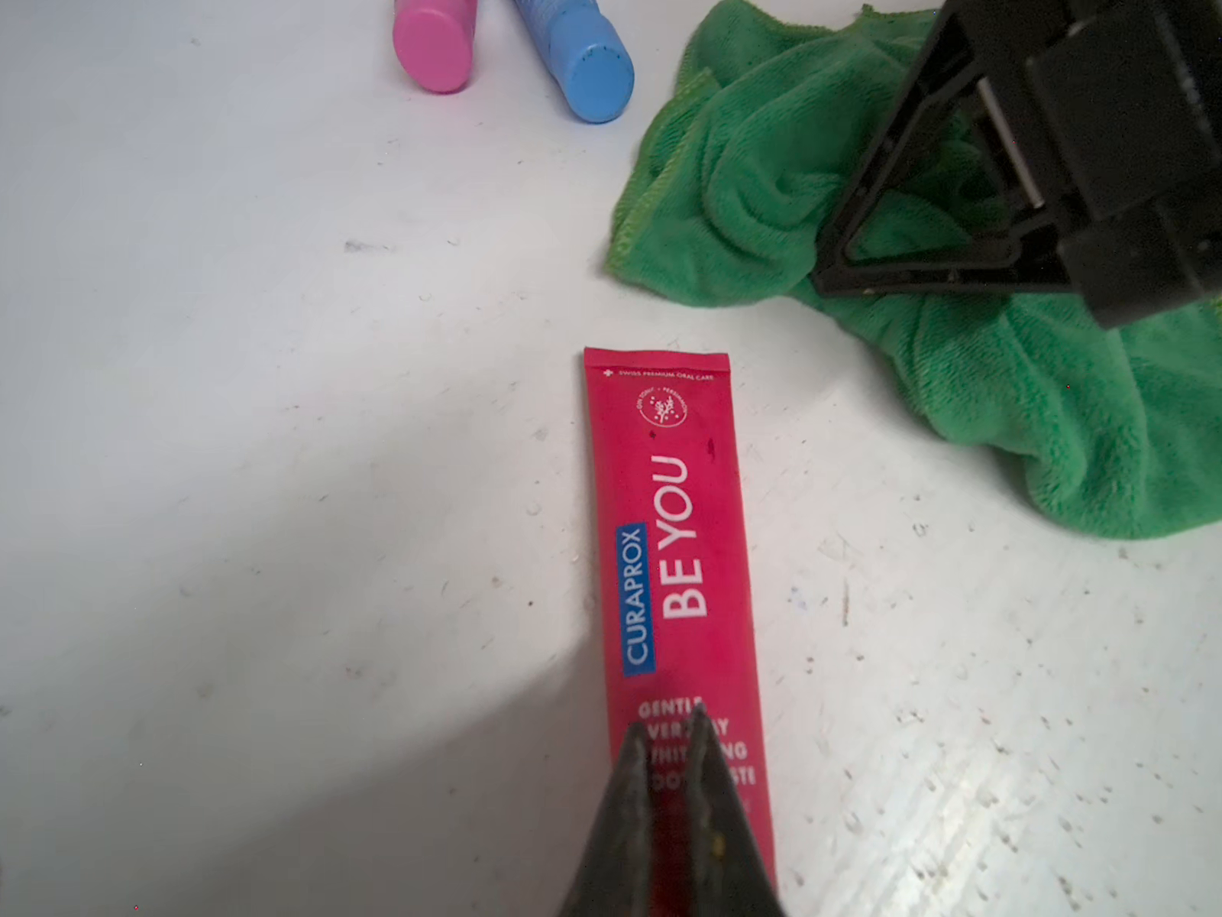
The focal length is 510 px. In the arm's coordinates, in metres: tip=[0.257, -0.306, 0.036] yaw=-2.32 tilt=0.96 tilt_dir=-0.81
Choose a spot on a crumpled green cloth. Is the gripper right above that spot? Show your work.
Crumpled green cloth: at (1084, 414)
Going straight down, the gripper lands at: (665, 741)
Gap right in the image ≈ 0.112 m
Gap up in the image ≈ 0.071 m
Image right, in the arm's axes = (cos(yaw), sin(yaw)) = (cos(-2.32), sin(-2.32)) = (-0.681, -0.732)
Image up, in the arm's axes = (-sin(yaw), cos(yaw)) = (0.732, -0.681)
Move = gap right * image right + gap up * image up = 0.112 * (-0.681, -0.732) + 0.071 * (0.732, -0.681) = (-0.024, -0.130) m
Goal = tip + move = (0.257, -0.306) + (-0.024, -0.130) = (0.233, -0.436) m
Length of the move = sqrt((-0.024)^2 + (-0.130)^2) = 0.132 m
Lined up (within 0.02 m)? 0.132 >= 0.02, so no
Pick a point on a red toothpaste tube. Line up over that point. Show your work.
Red toothpaste tube: at (672, 540)
Going straight down, the gripper lands at: (665, 741)
Gap right in the image ≈ 0.003 m
Gap up in the image ≈ 0.040 m
Image right, in the arm's axes = (cos(yaw), sin(yaw)) = (cos(-2.32), sin(-2.32)) = (-0.681, -0.732)
Image up, in the arm's axes = (-sin(yaw), cos(yaw)) = (0.732, -0.681)
Move = gap right * image right + gap up * image up = 0.003 * (-0.681, -0.732) + 0.040 * (0.732, -0.681) = (0.027, -0.029) m
Goal = tip + move = (0.257, -0.306) + (0.027, -0.029) = (0.284, -0.335) m
Length of the move = sqrt(0.027^2 + (-0.029)^2) = 0.040 m
Lined up before moving (within 0.02 m)? 0.040 >= 0.02, so no
